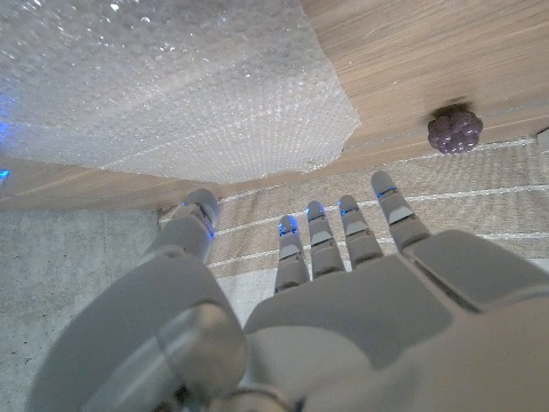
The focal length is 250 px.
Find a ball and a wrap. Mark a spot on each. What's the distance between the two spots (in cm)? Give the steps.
Ball: pixel (454, 128), depth ≈ 34.9 cm
Wrap: pixel (148, 92), depth ≈ 23.1 cm
Difference in the image plane ≈ 35.0 cm
Depth difference = 34.9 − 23.1 = 11.8 cm
Straight-line distance = √(difference in the image plane² + depth difference²) = √(35.0² + 11.8²) = 36.9 cm
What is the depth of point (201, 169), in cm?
52.4
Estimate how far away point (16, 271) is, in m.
0.714
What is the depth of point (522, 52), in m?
0.244
